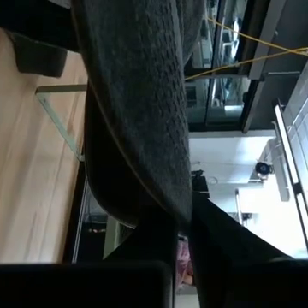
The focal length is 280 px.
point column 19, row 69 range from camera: 15.6 inches
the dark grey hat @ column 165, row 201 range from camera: 3.2 inches
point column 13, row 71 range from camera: 15.2 inches
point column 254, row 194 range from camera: 157.9 inches
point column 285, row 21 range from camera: 124.3 inches
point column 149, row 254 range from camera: 2.4 inches
